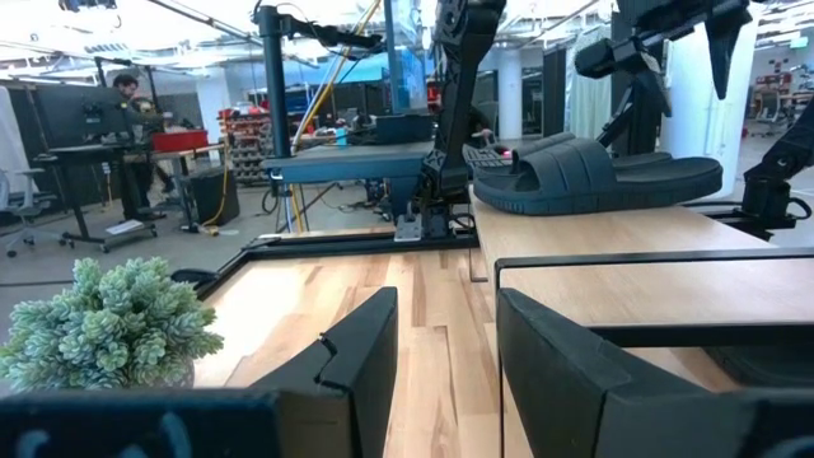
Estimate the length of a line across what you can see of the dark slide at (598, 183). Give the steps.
Actual size ≈ 6.9 cm
Edges: (595, 141), (600, 210)
Size in pixels = √((600 − 595)² + (210 − 141)²) = 69 px
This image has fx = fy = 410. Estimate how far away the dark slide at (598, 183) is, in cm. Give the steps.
Distance from the camera = focal length × actual size / size in pixels = 410 × 6.9 / 69 = 41.0 cm
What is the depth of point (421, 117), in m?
1.36
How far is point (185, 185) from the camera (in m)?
3.30
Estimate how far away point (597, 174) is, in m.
0.41
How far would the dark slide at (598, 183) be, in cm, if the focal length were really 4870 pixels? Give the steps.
Distance from the camera = focal length × actual size / size in pixels = 4870 × 6.9 / 69 = 487.0 cm
